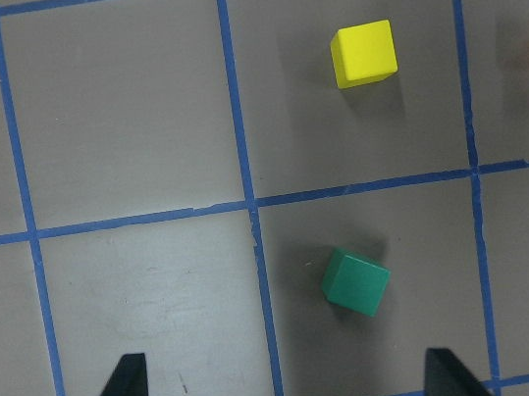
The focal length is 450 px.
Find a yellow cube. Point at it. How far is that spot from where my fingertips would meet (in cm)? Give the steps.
Where the fingertips would meet: at (282, 360), depth ≈ 16.0 cm
Yellow cube: at (364, 54), depth ≈ 43.2 cm
Forward = object depth − fingertip depth = 43.2 − 16.0 = 27.2 cm
Right of the fingertips ≈ 9.8 cm
Down from the fingertips ≈ -19.3 cm
Total distance = √(forward² + right² + down²) = √(27.2² + 9.8² + (-19.3)²) = 34.8 cm
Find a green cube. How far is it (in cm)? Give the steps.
Pixel: (354, 280)
Edges: (325, 271), (383, 293)
Apparent size = √((383 − 325)² + (293 − 271)²) = 62 px
Physical size ≈ 6.1 cm
Distance = focal length × physical size / apparent size = 450 × 6.1 / 62 = 44.3 cm
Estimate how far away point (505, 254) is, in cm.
49.4
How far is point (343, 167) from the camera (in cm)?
48.7
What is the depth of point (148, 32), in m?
0.477
